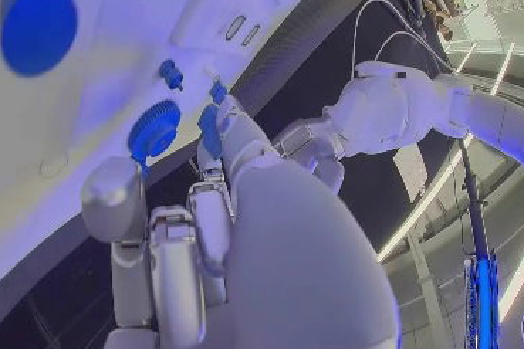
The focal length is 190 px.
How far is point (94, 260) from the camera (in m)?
0.509
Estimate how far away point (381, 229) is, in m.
1.075
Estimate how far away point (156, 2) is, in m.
0.078
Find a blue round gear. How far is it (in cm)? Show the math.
Position in the image: (152, 132)
Edge pixels: (133, 152), (178, 107)
Size in the image = sqrt((178 - 133)^2 + (152 - 107)^2) = 64 px
Real size: about 5.7 cm
Distance = focal length * real size / size in the image = 190 * 5.7 / 64 = 16.9 cm
